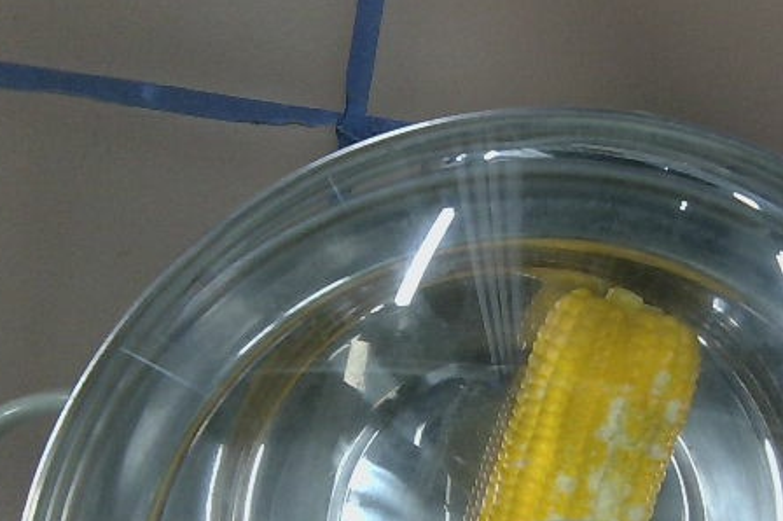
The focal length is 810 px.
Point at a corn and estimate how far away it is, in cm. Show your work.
Pixel: (591, 420)
Edge pixels: (512, 402), (669, 461)
Apparent size = √((669 − 512)² + (461 − 402)²) = 168 px
True size ≈ 5.1 cm
Depth = focal length × true size ÷ apparent size = 810 × 5.1 ÷ 168 = 24.6 cm
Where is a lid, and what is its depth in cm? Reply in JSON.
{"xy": [208, 439], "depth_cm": 20.5}
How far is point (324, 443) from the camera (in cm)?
26.6
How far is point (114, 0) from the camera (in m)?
0.308
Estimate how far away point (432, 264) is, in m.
0.210
